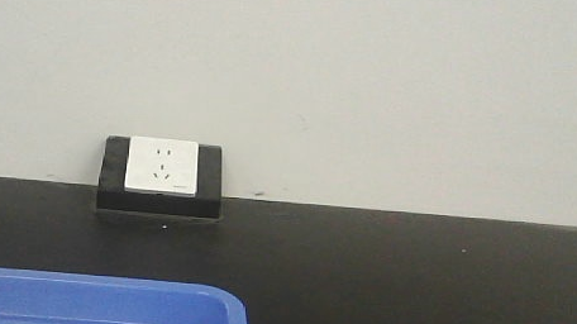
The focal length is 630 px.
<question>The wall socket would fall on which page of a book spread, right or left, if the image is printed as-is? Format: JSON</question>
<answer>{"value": "left"}</answer>
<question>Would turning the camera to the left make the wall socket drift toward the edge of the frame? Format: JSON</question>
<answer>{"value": "no"}</answer>
